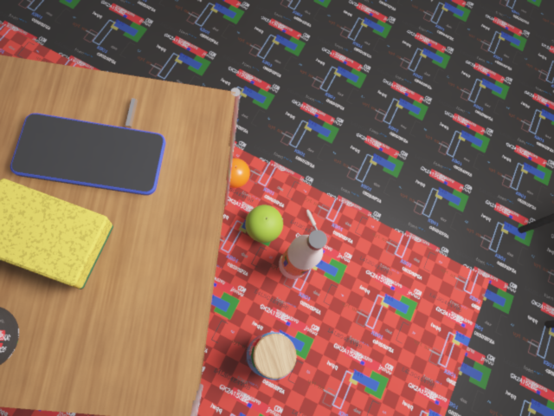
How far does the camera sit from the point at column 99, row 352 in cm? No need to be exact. around 44 centimeters
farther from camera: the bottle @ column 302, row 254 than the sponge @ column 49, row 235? yes
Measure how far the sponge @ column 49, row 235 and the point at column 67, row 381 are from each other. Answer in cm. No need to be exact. around 14 centimeters
